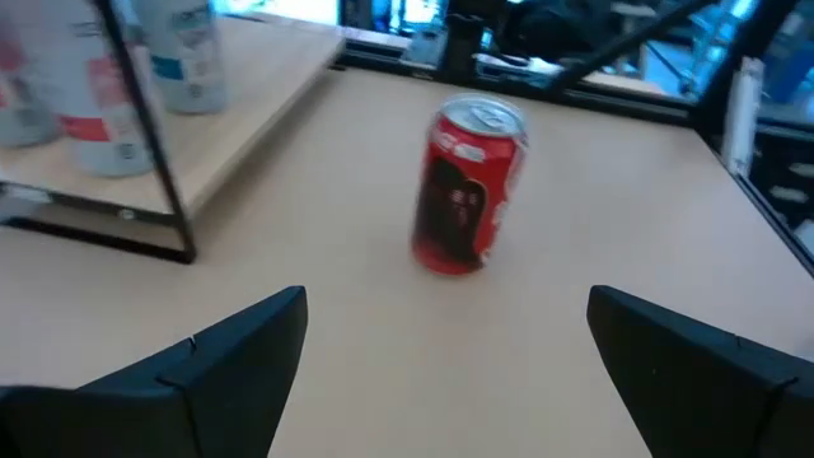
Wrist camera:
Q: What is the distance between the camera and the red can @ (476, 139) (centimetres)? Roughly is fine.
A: Approx. 26 centimetres.
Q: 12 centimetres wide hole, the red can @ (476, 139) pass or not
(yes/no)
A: Yes.
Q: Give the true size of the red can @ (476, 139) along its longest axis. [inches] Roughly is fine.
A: Approx. 5 inches.
